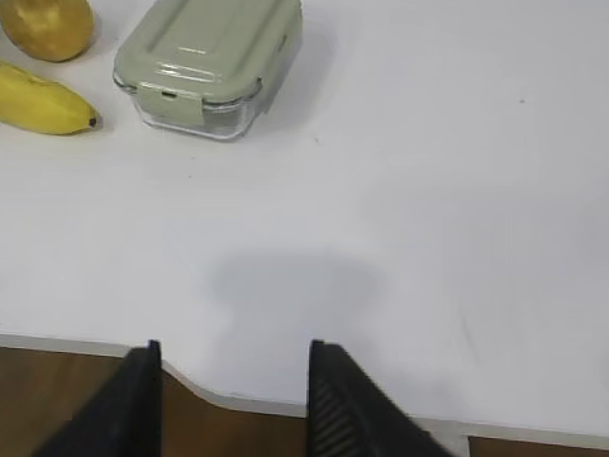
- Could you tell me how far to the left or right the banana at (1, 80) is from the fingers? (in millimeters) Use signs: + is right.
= -156
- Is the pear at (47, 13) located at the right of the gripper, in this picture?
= No
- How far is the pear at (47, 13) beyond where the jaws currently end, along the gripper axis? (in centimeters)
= 41.1
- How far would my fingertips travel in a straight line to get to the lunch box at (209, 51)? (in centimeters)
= 33.6
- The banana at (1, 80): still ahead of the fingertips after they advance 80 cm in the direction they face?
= No
